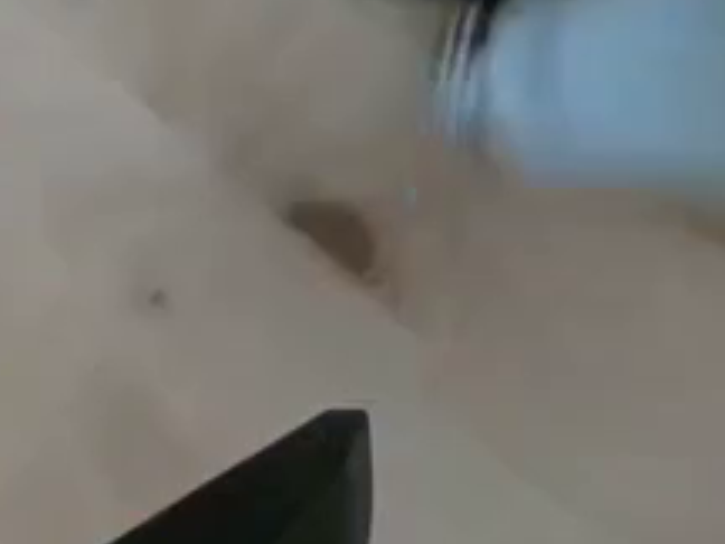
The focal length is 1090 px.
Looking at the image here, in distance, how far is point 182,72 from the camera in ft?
0.798

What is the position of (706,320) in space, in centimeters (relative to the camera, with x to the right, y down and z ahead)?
(5.5, 0.8, 16.8)

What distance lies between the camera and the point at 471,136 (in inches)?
7.88

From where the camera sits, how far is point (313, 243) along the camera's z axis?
0.696 ft

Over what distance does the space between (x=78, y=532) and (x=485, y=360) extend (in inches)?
3.53

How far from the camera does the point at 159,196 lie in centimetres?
23.6

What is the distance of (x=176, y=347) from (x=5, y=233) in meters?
0.059

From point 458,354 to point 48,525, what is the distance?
92 millimetres

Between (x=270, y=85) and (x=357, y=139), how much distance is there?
0.027 meters

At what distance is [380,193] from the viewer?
0.680 feet

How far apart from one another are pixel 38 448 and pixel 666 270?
13.4 cm

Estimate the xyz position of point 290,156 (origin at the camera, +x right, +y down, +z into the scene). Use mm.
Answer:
(-13, -23, 221)

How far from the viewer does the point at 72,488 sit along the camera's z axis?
22.5cm

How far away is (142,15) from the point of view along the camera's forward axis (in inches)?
10.02

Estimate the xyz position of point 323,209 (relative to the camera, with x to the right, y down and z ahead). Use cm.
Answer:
(-0.6, -1.2, 21.3)

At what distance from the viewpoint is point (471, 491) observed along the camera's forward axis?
181 mm

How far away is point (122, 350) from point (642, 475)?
112 millimetres

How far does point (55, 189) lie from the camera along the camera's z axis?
0.827 ft
